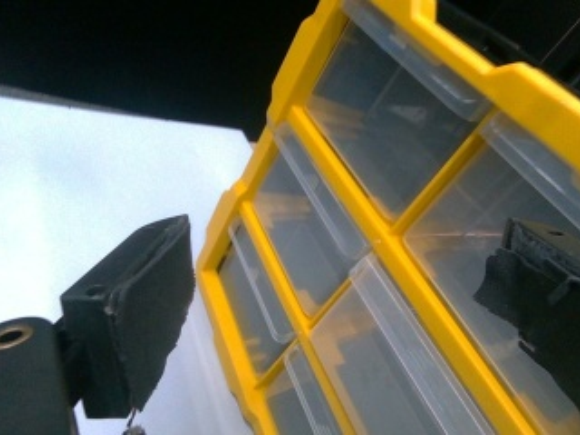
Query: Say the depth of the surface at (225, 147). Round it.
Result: 59 cm
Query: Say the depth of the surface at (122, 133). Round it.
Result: 51 cm
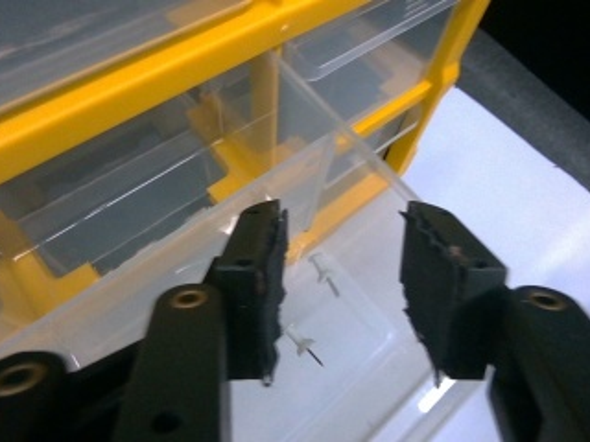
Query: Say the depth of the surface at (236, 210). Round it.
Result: 10 cm
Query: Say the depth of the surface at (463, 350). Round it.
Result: 8 cm
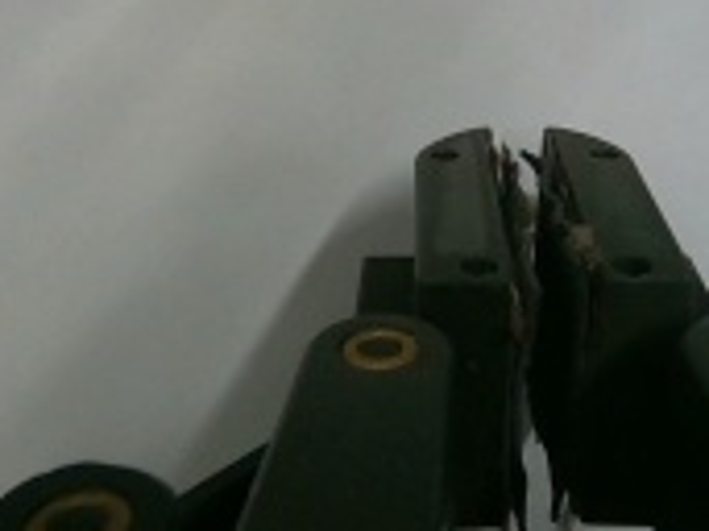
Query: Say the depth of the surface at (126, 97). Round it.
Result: 12 cm
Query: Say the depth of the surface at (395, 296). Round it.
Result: 9 cm
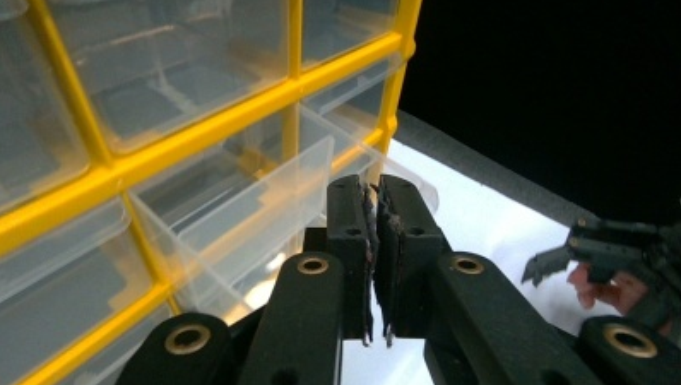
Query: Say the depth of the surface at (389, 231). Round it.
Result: 9 cm
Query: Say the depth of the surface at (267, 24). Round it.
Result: 20 cm
